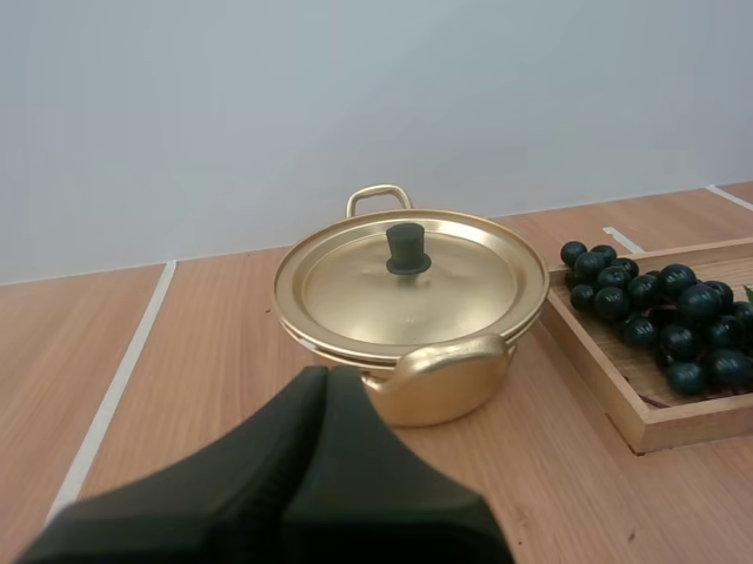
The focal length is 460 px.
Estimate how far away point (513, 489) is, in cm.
23.8
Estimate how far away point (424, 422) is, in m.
0.268
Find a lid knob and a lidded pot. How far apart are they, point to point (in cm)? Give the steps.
Lid knob: pixel (408, 249), depth ≈ 27.2 cm
Lidded pot: pixel (400, 300), depth ≈ 26.0 cm
Offset across the image ≈ 3.0 cm
Depth offset = 27.2 - 26.0 = 1.2 cm
Total distance = sqrt(offset across the image^2 + depth offset^2) = sqrt(3.0^2 + 1.2^2) = 3.2 cm
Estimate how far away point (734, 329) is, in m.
0.253
